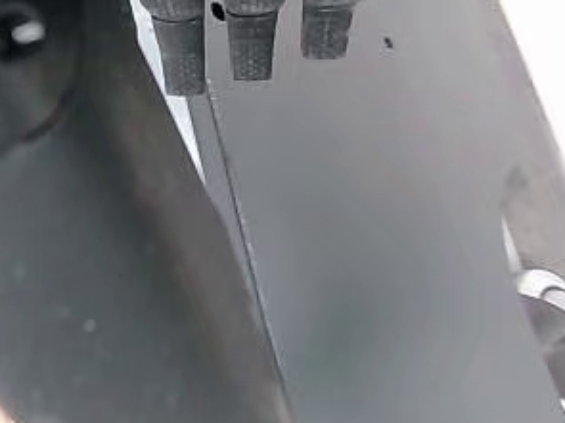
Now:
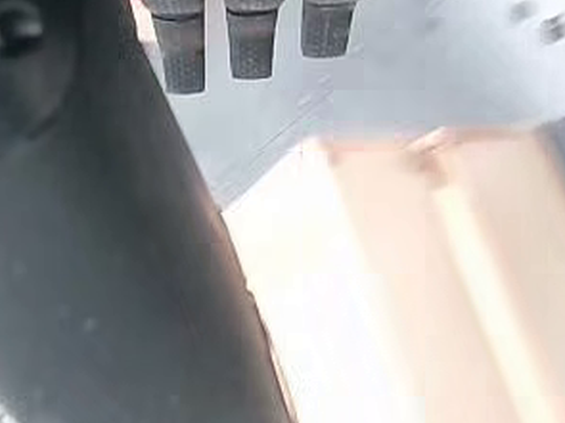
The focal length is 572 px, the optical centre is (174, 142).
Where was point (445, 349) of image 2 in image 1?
out of view
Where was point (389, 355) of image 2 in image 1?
out of view
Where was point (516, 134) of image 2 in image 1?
hidden
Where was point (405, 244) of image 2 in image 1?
out of view
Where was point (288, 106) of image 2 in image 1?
out of view
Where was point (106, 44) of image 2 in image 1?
on the gripper
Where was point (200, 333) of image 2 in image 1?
on the gripper
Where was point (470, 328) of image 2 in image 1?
out of view
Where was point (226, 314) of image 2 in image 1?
on the gripper
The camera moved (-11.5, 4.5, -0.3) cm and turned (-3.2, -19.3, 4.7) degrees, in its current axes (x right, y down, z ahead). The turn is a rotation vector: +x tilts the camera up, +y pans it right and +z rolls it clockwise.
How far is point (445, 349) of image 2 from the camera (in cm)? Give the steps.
In image 1: out of view, so can't triangulate
Estimated depth ≈ 25.0 cm
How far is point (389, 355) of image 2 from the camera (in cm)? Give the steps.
In image 1: out of view, so can't triangulate
Estimated depth ≈ 24.4 cm
